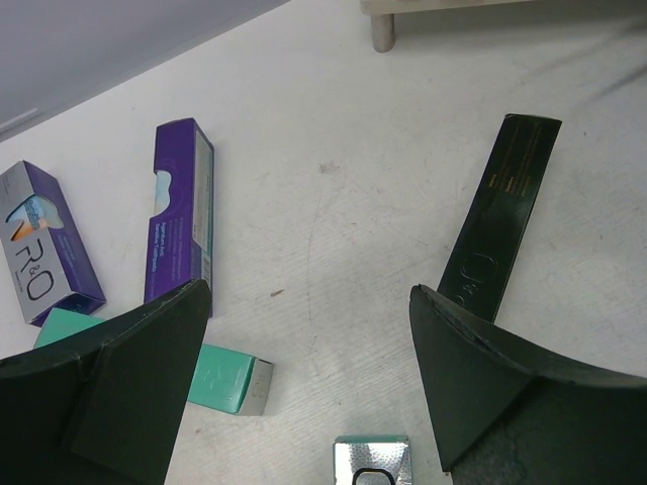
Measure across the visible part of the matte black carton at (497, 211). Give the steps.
True size: about 3.8 cm
Opposite edges: (472, 203), (527, 222)
Size in the image = sqrt((527 - 472)^2 + (222 - 203)^2) = 58 px
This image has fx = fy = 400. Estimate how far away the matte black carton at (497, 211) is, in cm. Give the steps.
Distance from the camera = focal length * true size / size in the image = 400 * 3.8 / 58 = 26.2 cm
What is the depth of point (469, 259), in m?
0.27
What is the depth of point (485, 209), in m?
0.28
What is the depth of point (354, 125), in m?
0.40
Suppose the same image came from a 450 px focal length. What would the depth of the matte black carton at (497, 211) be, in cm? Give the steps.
Distance from the camera = focal length * true size / size in the image = 450 * 3.8 / 58 = 29.5 cm
